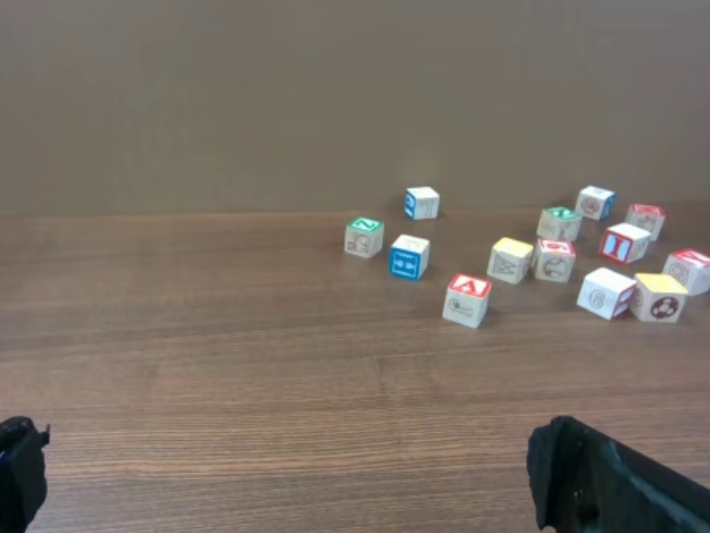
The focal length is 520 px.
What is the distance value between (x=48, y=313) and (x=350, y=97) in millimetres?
382

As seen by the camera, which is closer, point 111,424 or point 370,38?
point 111,424

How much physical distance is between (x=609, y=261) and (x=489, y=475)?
1.092ft

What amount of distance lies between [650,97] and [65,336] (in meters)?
0.675

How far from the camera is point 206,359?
0.376 metres

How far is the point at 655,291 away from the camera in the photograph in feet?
1.474

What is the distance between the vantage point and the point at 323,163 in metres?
0.610

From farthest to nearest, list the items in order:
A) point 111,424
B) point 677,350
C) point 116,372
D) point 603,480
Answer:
point 677,350 → point 116,372 → point 111,424 → point 603,480

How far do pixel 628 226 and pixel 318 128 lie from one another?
1.133ft

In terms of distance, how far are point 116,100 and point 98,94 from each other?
0.019m

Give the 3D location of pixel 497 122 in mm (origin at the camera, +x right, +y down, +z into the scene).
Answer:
(164, -168, 620)

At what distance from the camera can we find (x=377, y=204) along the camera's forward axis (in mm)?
647

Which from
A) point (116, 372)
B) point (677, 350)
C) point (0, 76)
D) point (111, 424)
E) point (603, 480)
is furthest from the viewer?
point (0, 76)

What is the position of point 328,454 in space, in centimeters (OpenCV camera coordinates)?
(-1.7, 11.3, 31.0)

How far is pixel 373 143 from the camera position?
1.995 feet

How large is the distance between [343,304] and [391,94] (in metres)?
0.266

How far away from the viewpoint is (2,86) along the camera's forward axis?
0.507 m

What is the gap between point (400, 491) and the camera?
11.52 inches

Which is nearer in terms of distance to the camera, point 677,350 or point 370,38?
point 677,350

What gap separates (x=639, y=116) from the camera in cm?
64.5

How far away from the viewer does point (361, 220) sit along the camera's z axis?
0.542 metres

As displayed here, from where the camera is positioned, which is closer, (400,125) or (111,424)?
(111,424)

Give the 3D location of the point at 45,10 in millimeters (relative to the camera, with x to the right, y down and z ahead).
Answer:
(-312, -259, 481)
